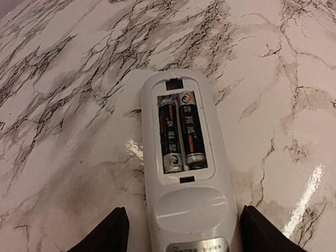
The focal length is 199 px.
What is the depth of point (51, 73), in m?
0.163
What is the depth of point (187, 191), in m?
0.087
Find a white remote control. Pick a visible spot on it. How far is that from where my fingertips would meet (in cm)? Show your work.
Where the fingertips would meet: at (184, 218), depth ≈ 9.3 cm
White remote control: at (187, 205), depth ≈ 8.3 cm
Ahead = object depth − fingertip depth = 8.3 − 9.3 = -1.0 cm
Right of the fingertips ≈ 0.1 cm
Down from the fingertips ≈ -1.2 cm
Total distance = √(ahead² + right² + down²) = √((-1.0)² + 0.1² + (-1.2)²) = 1.6 cm
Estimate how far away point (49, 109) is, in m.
0.141
